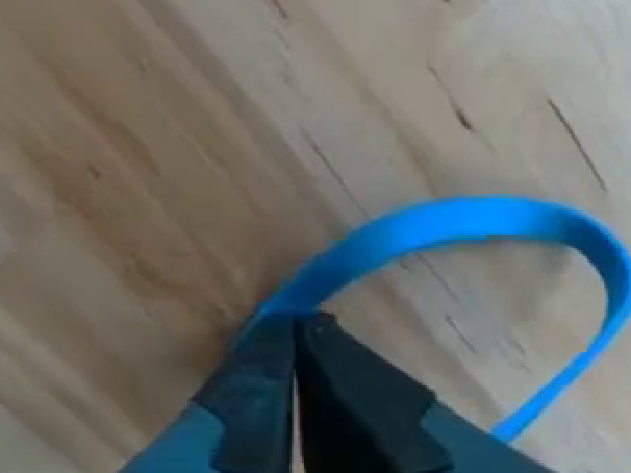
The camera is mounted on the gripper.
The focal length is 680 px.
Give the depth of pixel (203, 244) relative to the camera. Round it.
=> ~0.10 meters
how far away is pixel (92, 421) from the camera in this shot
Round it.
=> ~0.10 meters
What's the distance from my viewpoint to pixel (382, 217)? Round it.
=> ~0.11 meters
